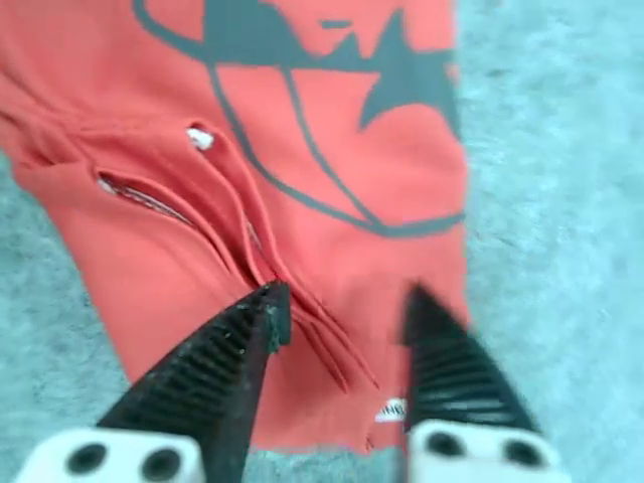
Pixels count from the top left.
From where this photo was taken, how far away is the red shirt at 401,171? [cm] ~15 cm
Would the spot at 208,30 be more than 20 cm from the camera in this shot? no
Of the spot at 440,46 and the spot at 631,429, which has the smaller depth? the spot at 440,46
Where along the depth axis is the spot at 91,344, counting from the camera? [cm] ~18 cm
